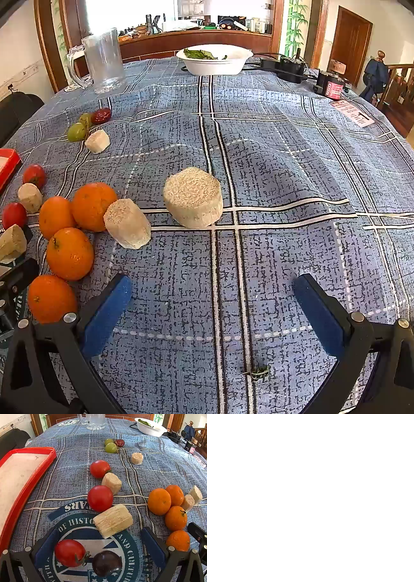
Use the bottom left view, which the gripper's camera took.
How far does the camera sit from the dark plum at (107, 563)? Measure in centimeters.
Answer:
about 7.4 centimeters
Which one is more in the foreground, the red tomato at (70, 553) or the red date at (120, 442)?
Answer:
the red tomato
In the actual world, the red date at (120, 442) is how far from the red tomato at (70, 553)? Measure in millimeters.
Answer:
about 245 millimeters
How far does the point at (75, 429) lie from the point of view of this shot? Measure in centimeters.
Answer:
about 32.2 centimeters
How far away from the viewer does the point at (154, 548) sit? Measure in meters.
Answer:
about 0.074 meters
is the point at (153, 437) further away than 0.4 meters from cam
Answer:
no
